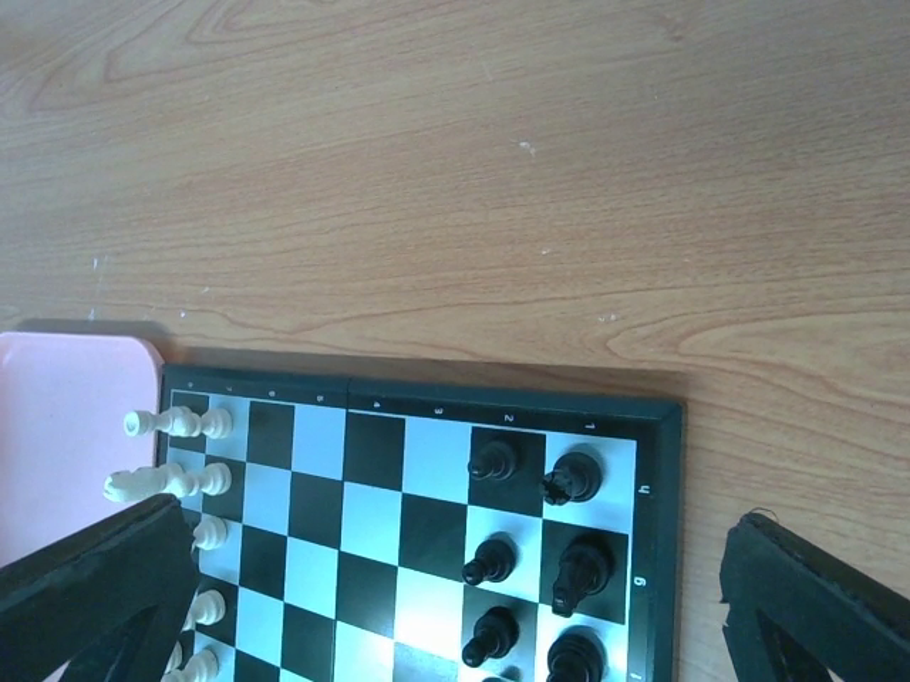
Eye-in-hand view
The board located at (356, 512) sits 16.7 cm from the gripper's fingertips.
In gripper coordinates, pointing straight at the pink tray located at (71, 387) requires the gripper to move down.
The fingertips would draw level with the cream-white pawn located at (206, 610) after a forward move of 11.9 cm.
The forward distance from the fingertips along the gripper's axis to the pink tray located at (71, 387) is 26.1 cm.
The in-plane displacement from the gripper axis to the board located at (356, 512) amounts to 4.8 cm left and 10.6 cm down.
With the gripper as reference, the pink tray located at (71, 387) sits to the left.
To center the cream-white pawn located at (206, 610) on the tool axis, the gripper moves 12.9 cm left and 17.3 cm down.
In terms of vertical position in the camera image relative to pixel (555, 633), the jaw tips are further up.
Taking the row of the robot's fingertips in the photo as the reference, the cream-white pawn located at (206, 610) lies below it.
